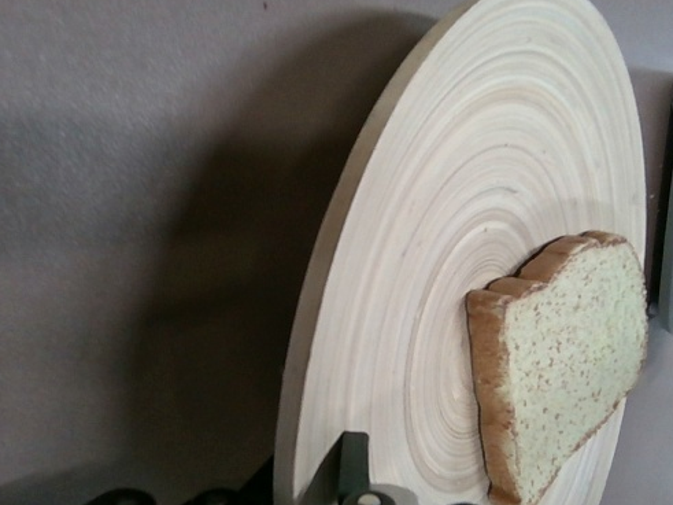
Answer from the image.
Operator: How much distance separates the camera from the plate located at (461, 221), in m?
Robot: around 0.203 m
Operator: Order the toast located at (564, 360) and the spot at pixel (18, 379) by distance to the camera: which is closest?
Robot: the spot at pixel (18, 379)
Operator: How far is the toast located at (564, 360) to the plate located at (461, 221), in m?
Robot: around 0.098 m
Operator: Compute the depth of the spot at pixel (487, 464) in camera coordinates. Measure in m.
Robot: around 0.239 m
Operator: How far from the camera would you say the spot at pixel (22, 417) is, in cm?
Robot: around 12.4 cm
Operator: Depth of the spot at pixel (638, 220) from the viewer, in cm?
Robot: around 32.5 cm
